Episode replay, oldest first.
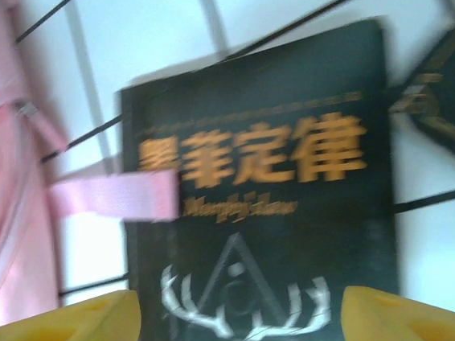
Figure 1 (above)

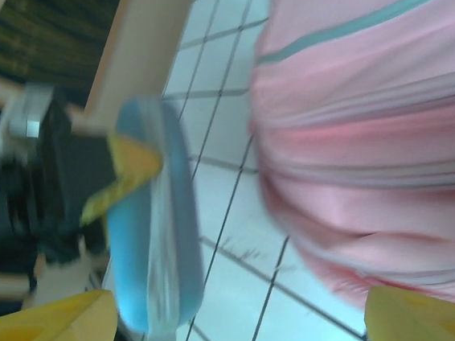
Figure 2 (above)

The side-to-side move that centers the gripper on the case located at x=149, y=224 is 5.3 cm to the left.
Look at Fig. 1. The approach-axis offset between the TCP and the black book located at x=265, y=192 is 6.2 cm.
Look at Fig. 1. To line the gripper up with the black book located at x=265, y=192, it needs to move 1.3 cm to the right.
